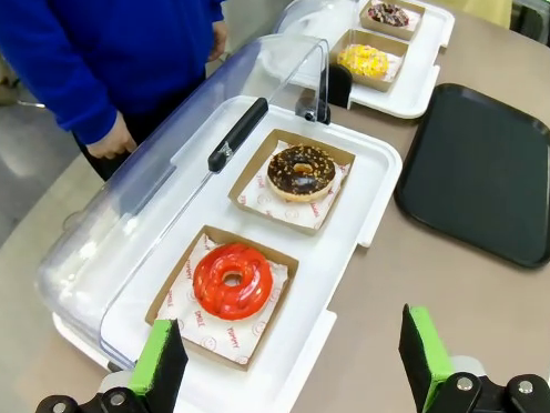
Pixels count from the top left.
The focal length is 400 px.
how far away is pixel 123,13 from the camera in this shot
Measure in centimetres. approximately 57.7 cm
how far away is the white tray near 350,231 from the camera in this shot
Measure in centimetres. approximately 51.9 cm
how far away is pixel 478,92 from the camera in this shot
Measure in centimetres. approximately 68.5 cm
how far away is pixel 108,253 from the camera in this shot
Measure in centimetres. approximately 30.4 cm
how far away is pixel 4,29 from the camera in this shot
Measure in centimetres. approximately 45.5 cm
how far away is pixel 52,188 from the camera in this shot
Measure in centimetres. approximately 181.4 cm
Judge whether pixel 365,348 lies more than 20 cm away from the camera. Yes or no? yes
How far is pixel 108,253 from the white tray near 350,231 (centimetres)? approximately 31.7 cm
